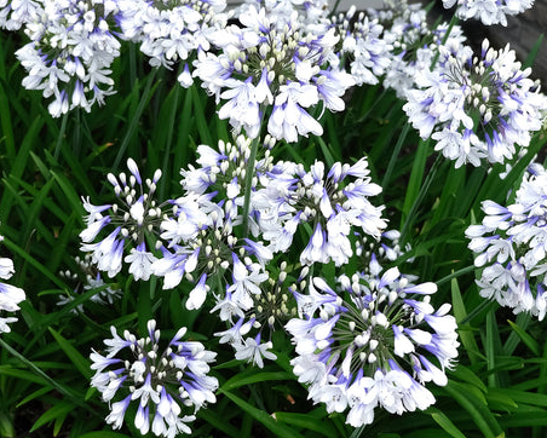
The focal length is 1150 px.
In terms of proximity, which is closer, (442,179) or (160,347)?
(160,347)

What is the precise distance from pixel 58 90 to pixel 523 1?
1102mm

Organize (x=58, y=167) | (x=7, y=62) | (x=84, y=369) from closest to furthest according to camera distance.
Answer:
(x=84, y=369), (x=58, y=167), (x=7, y=62)

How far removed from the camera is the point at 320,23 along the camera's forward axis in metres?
2.98

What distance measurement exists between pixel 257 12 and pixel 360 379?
714 millimetres

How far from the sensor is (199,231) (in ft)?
6.66

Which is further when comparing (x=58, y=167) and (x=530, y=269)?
(x=58, y=167)

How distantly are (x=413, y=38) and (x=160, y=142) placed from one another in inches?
33.5

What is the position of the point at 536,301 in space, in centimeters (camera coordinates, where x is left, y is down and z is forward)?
(-47, 15, 213)

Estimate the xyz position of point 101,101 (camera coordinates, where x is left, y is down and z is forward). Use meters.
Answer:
(0.43, -0.29, 2.86)

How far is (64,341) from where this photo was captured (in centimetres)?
248

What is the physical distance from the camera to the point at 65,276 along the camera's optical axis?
2.81m

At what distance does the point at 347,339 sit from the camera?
191 cm

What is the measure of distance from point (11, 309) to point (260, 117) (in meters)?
0.58

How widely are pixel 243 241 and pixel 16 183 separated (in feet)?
3.06

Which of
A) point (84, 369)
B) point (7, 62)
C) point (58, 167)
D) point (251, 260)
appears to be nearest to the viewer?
point (251, 260)

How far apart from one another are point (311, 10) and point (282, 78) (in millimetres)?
1091

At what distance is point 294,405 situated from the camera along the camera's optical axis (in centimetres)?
270

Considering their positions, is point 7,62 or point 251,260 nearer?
point 251,260

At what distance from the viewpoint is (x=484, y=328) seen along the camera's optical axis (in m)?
2.60

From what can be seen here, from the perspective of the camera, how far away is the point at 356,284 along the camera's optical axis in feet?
6.39

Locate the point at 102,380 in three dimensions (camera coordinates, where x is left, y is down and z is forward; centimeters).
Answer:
(32, 30, 214)

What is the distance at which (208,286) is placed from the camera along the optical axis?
6.88ft
